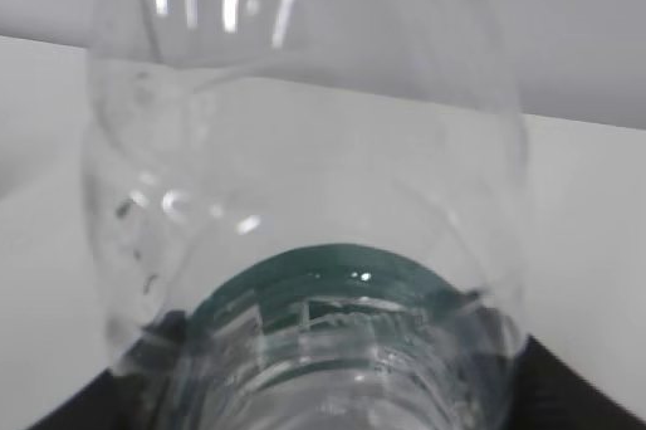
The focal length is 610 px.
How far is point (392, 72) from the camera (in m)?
0.384
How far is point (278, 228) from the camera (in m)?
0.287
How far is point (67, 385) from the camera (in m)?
0.215
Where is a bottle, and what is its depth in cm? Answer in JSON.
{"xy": [311, 185], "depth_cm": 31.5}
